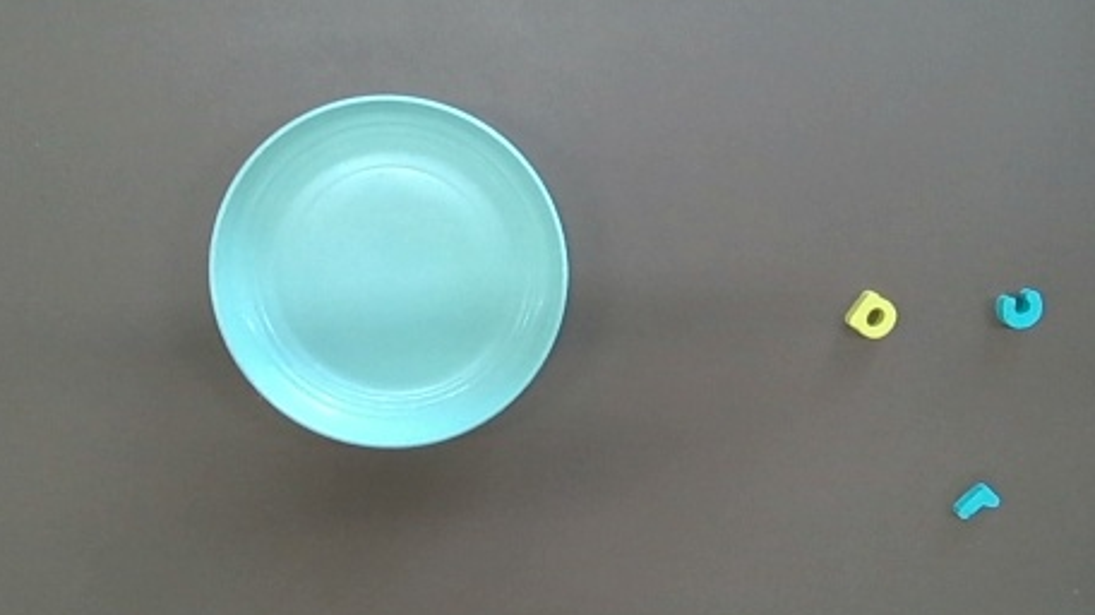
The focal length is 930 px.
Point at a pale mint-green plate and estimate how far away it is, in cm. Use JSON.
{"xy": [385, 253], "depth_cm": 53.2}
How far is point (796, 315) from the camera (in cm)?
55.4
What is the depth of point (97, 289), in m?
0.535
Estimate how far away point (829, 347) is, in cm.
55.9
